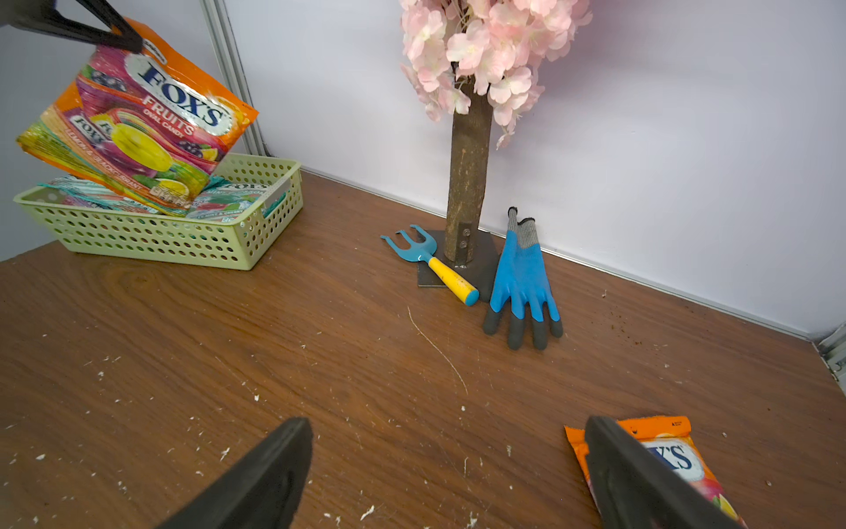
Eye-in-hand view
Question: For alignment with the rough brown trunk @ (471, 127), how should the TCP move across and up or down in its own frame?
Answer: Right 1.6in, then up 2.7in.

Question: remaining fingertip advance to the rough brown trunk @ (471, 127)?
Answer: 13.2in.

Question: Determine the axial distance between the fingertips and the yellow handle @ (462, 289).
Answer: 11.9in.

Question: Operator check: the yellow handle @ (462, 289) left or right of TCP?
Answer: Right.

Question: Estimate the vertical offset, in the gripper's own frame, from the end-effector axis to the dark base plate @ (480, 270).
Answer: Down 5.5in.

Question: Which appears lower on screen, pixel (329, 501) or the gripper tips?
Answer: Pixel (329, 501).

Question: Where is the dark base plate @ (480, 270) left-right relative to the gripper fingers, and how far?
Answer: Right 2.8in.

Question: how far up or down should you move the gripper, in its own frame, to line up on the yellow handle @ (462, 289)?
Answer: Down 5.1in.

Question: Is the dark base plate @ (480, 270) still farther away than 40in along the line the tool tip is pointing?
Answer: No.

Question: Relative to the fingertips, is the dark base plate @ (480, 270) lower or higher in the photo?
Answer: Higher.

